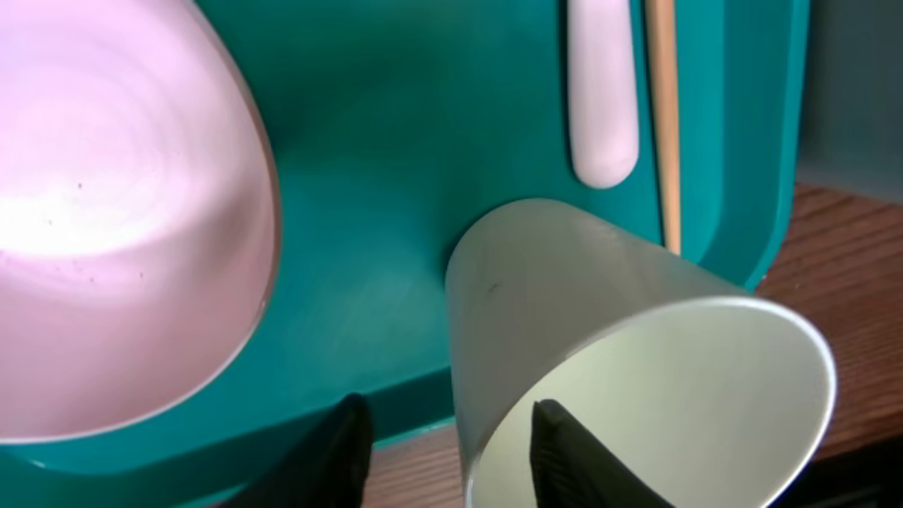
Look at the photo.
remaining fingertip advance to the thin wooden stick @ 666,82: 8 cm
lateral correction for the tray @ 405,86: Left
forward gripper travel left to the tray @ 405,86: 7 cm
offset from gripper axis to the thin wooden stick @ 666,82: 7 cm to the right and 6 cm up
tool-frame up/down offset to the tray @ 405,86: 6 cm up
